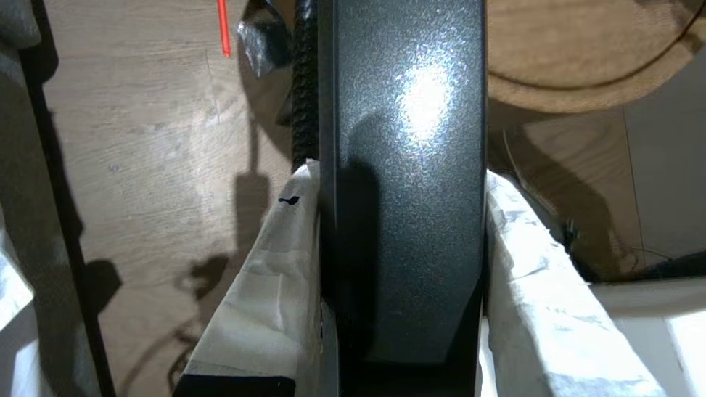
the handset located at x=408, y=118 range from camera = 8.9 cm
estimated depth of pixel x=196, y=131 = 83.1 cm
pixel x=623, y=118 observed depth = 109.5 cm
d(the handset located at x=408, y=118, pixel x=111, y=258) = 82.2 cm
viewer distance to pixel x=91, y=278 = 77.9 cm
